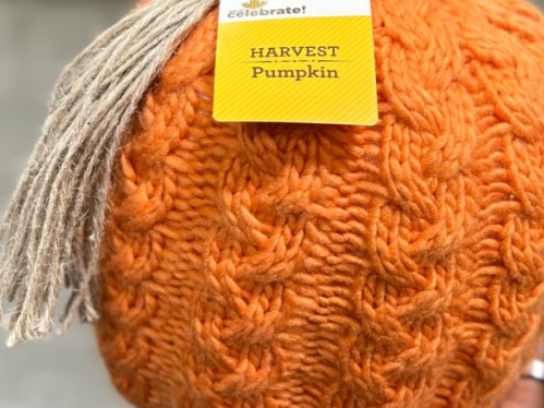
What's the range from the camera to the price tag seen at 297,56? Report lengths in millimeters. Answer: approx. 481 millimeters
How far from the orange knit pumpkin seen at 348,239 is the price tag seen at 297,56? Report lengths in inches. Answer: approx. 2.9 inches
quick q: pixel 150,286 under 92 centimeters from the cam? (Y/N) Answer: Y
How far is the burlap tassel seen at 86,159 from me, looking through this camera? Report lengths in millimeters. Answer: approx. 496 millimeters
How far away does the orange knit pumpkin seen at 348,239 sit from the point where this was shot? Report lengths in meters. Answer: approx. 0.481 meters
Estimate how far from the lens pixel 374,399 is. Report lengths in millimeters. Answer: approx. 507 millimeters
